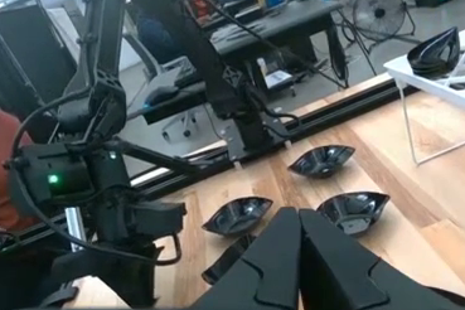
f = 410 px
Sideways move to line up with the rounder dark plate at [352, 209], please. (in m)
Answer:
right: 0.105
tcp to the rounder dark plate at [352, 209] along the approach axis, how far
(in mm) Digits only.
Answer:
361
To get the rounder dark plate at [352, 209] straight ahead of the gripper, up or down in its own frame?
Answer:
down
